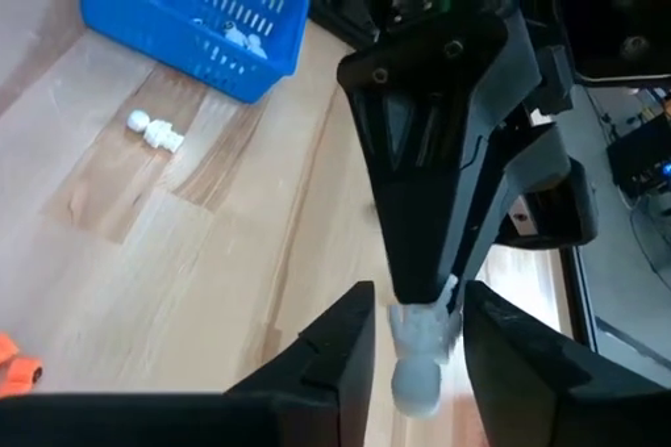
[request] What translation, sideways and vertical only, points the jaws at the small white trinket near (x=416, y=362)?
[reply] 3 millimetres left / 9 millimetres down.
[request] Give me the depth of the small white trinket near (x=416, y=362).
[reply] 103 millimetres.
